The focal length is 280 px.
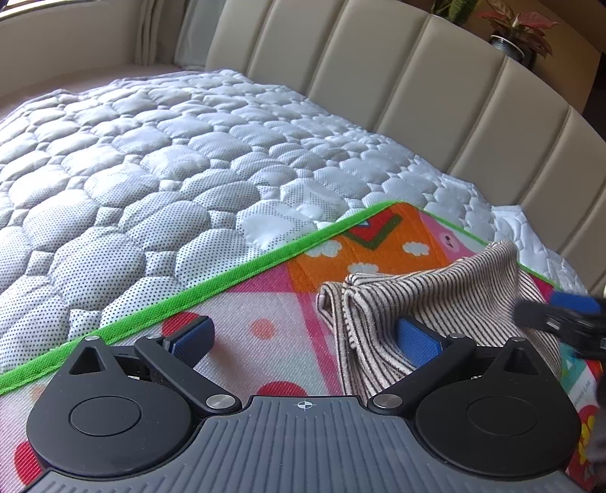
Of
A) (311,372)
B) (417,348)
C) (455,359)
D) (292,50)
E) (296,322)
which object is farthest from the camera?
(292,50)

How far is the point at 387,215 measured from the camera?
30.2 centimetres

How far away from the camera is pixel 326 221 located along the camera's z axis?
0.898 ft

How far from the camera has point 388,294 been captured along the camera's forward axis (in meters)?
0.14

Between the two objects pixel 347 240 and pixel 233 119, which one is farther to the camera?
pixel 233 119

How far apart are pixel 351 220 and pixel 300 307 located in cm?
12.4

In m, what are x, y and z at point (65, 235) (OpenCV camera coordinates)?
(-0.182, -0.011, 0.160)

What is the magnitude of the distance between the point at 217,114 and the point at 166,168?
182mm

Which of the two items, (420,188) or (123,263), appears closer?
(123,263)

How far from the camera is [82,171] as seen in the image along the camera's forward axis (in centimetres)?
21.2

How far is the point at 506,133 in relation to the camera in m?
0.45

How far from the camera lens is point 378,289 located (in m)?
0.14

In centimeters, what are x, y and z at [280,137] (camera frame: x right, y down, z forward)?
(-3.2, -15.9, 37.9)

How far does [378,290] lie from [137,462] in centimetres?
12.8

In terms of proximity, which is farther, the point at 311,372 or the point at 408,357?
the point at 311,372

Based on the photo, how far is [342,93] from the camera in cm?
56.5

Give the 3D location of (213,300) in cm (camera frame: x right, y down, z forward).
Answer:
(-5.5, 3.0, 16.7)

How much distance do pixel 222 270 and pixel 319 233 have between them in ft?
0.31

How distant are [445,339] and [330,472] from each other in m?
0.08

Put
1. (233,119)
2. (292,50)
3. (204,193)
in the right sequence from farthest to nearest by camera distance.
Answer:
1. (292,50)
2. (233,119)
3. (204,193)

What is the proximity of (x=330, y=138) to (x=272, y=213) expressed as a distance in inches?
10.04

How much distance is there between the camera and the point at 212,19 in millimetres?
890

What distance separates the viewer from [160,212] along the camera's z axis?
0.21 metres
